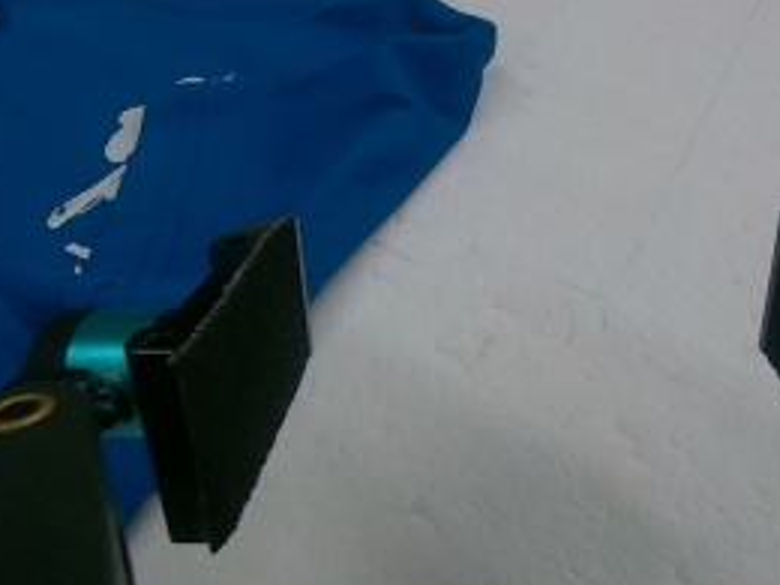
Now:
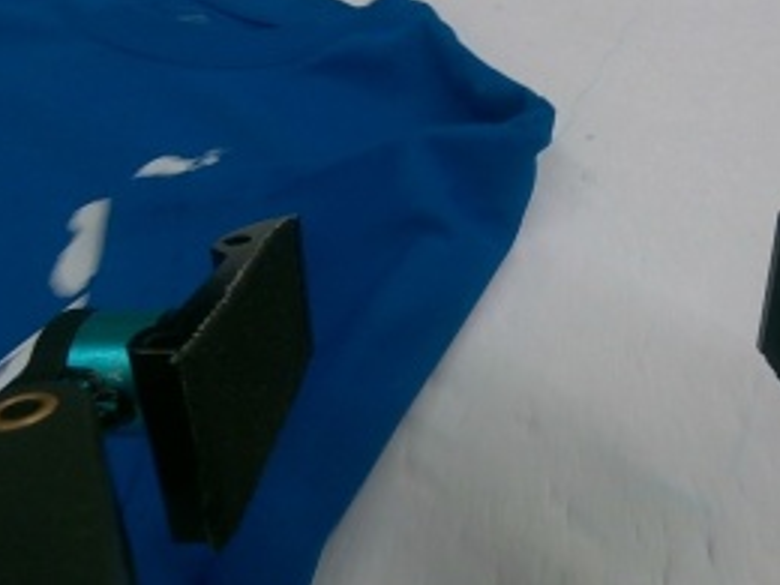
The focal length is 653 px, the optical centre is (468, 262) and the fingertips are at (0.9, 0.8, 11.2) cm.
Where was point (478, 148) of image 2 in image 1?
[434, 51]
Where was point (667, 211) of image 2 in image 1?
[591, 114]
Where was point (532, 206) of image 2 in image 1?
[480, 106]
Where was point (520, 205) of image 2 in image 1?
[469, 102]
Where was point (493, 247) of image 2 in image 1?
[446, 127]
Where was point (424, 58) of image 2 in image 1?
[398, 3]
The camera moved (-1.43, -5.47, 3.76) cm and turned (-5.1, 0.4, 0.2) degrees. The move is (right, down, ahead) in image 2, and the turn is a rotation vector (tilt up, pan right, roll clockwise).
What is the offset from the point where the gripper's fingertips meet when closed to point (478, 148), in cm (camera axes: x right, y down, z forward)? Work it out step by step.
Match in image 1: (434, 51)
Lens distortion: small
With the camera's turn undone = (434, 51) rotated by (5.1, -0.4, -0.2) degrees = (427, -15)
Parallax in y = -15 - 148 = -163 px
Pixels from centre = -15 - 262 = -277 px
Depth = (focal length * move down - pixels from centre * move ahead) / parallax = (653 * (-5.47) - (-277) * 3.76) / (-163) = (-3571.91 - (-1041.52)) / (-163) = -2530.39 / (-163) = 15.5 cm
Right of the camera = (x - centre x) * depth / focal length = (478 - 468) * 15.5 / 653 = 0.2 cm
Down from the camera = (y - centre y) * depth / focal length = (148 - 262) * 15.5 / 653 = -2.7 cm
Offset = (right, down, depth) - fingertips = (0.2, -2.7, 15.5) - (0.9, 0.8, 11.2) = (-0.7, -3.5, 4.3) cm
Between the fingers? no
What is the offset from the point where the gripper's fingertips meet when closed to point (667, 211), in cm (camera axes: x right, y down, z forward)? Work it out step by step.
Match in image 1: (591, 114)
Lens distortion: small
With the camera's turn undone = (591, 114) rotated by (5.1, -0.4, -0.2) degrees = (589, 51)
Parallax in y = 51 - 211 = -160 px
Pixels from centre = 51 - 262 = -211 px
Depth = (focal length * move down - pixels from centre * move ahead) / parallax = (653 * (-5.47) - (-211) * 3.76) / (-160) = (-3571.91 - (-793.36)) / (-160) = -2778.55 / (-160) = 17.4 cm
Right of the camera = (x - centre x) * depth / focal length = (667 - 468) * 17.4 / 653 = 5.3 cm
Down from the camera = (y - centre y) * depth / focal length = (211 - 262) * 17.4 / 653 = -1.4 cm
Offset = (right, down, depth) - fingertips = (5.3, -1.4, 17.4) - (0.9, 0.8, 11.2) = (4.4, -2.2, 6.2) cm
Between the fingers? no
